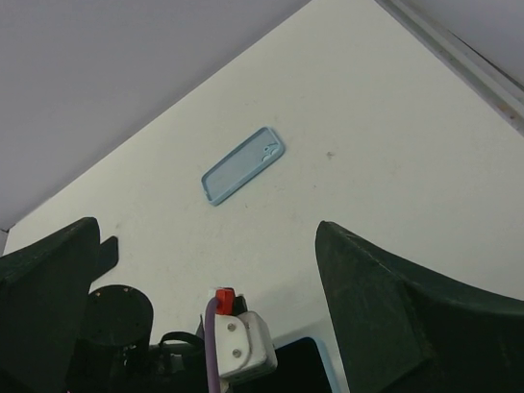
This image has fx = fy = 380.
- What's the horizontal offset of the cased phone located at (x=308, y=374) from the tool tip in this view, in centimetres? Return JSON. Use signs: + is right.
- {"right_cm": 10.1}
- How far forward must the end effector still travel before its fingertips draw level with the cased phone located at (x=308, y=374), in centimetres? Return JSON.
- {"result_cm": 1.7}
